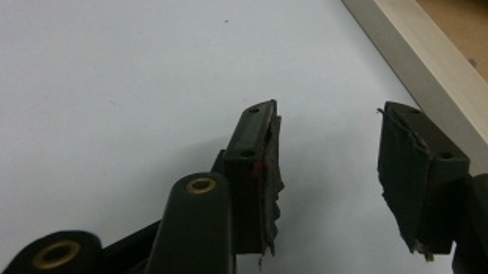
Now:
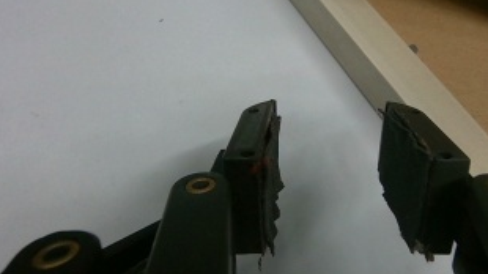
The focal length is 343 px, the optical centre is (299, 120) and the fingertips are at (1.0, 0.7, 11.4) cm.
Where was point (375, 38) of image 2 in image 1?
[435, 50]
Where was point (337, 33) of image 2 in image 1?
[396, 44]
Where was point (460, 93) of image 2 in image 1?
out of view
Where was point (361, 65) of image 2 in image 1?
[420, 76]
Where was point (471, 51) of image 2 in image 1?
out of view
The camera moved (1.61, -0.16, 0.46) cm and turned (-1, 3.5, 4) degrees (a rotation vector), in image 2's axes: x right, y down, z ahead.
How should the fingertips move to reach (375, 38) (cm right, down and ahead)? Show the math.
Match in image 1: (435, 50)
Lens distortion: small
With the camera's turn undone = (435, 50) rotated by (1, -3.5, -4) degrees = (407, 37)
Shift in x = 407 - 375 = 32 px
Pixels from centre = 407 - 299 = 108 px
Depth = (focal length × move right - pixels from centre × move ahead) / shift = (343 × 1.61 - 108 × 0.46) / 32 = (552.23 - 49.68) / 32 = 502.55 / 32 = 15.7 cm
Right of the camera = (x - centre x) × depth / focal length = (375 - 299) × 15.7 / 343 = 3.5 cm
Down from the camera = (y - centre y) × depth / focal length = (38 - 120) × 15.7 / 343 = -3.8 cm
From the fingertips = (right, down, depth) - fingertips = (3.5, -3.8, 15.7) - (1.0, 0.7, 11.4) = (2.5, -4.5, 4.3) cm
Would closing now pinch that exact spot? no
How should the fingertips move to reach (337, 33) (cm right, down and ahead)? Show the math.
Match in image 1: (396, 44)
Lens distortion: small
With the camera's turn undone = (396, 44) rotated by (1, -3.5, -4) degrees = (368, 33)
Shift in x = 368 - 337 = 31 px
Pixels from centre = 368 - 299 = 69 px
Depth = (focal length × move right - pixels from centre × move ahead) / shift = (343 × 1.61 - 69 × 0.46) / 31 = (552.23 - 31.74) / 31 = 520.49 / 31 = 16.8 cm
Right of the camera = (x - centre x) × depth / focal length = (337 - 299) × 16.8 / 343 = 1.9 cm
Down from the camera = (y - centre y) × depth / focal length = (33 - 120) × 16.8 / 343 = -4.3 cm
From the fingertips = (right, down, depth) - fingertips = (1.9, -4.3, 16.8) - (1.0, 0.7, 11.4) = (0.9, -5.0, 5.4) cm
Would closing now pinch that exact spot? no
